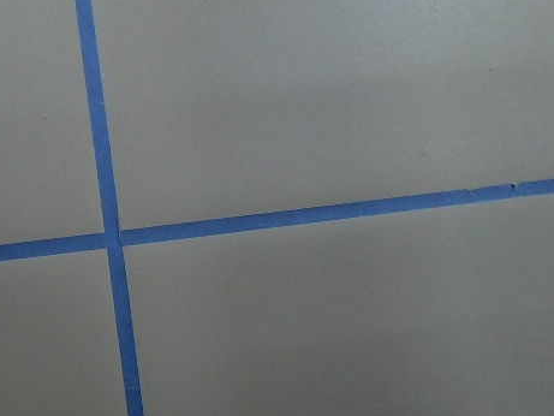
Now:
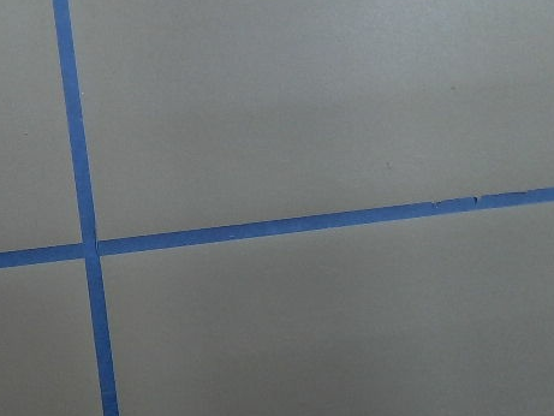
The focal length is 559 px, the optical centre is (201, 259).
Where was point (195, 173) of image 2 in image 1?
[221, 159]
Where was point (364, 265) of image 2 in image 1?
[397, 255]
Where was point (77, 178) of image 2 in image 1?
[98, 164]
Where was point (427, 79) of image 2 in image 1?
[463, 60]
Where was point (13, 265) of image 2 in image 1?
[33, 255]
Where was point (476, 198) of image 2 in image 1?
[513, 186]
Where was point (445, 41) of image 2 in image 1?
[482, 20]
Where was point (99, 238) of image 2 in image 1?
[121, 228]
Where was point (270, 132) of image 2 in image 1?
[300, 116]
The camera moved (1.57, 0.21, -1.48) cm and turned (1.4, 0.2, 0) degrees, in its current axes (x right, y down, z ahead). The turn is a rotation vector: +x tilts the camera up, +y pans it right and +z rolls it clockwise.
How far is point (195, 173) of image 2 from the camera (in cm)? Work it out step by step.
Same point in image 1: (221, 159)
Lens distortion: small
With the camera's turn undone = (221, 159) rotated by (-1.4, -0.2, 0) degrees = (219, 173)
Shift in x = 219 - 195 = 24 px
Pixels from centre = 219 - 201 = 18 px
Depth = (focal length × move right - pixels from centre × move ahead) / shift = (559 × 1.57 - 18 × (-1.48)) / 24 = (877.63 - (-26.64)) / 24 = 904.27 / 24 = 37.7 cm
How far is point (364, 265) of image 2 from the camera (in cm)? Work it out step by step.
Same point in image 1: (397, 255)
Lens distortion: small
With the camera's turn undone = (397, 255) rotated by (-1.4, -0.2, 0) degrees = (395, 269)
Shift in x = 395 - 364 = 31 px
Pixels from centre = 395 - 201 = 194 px
Depth = (focal length × move right - pixels from centre × move ahead) / shift = (559 × 1.57 - 194 × (-1.48)) / 31 = (877.63 - (-287.12)) / 31 = 1164.75 / 31 = 37.6 cm
